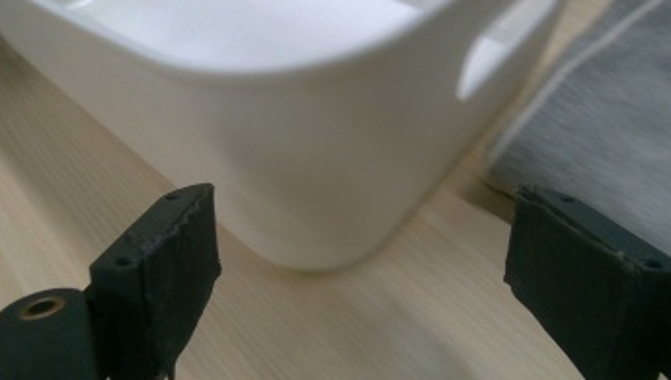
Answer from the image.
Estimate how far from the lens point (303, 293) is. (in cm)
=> Somewhere near 14.9 cm.
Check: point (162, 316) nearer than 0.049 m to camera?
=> No.
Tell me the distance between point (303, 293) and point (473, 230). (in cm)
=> That's roughly 6.7 cm.
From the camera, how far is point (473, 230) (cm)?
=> About 16.1 cm.
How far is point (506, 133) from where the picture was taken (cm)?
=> Estimated at 14.8 cm.
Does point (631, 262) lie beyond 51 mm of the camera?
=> Yes.
